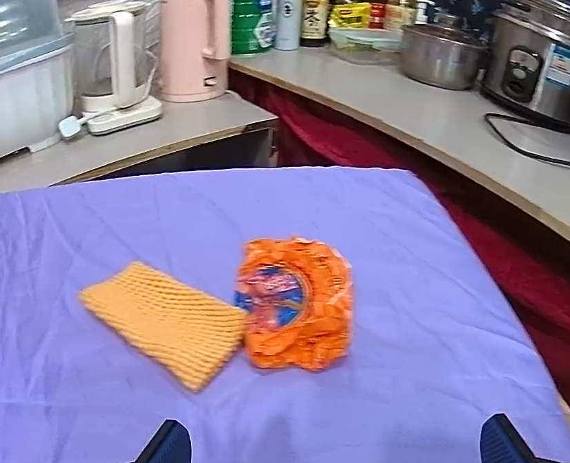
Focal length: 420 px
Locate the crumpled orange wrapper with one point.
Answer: <297, 305>
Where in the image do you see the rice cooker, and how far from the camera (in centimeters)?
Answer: <544, 54>, 62.1 centimetres
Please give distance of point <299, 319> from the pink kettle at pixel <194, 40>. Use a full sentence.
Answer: In the real scene, point <299, 319> and the pink kettle at pixel <194, 40> are separated by 65.0 centimetres, point to point.
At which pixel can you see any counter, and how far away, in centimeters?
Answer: <469, 126>, 62.2 centimetres
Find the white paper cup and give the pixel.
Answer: There isn't a white paper cup in this view.
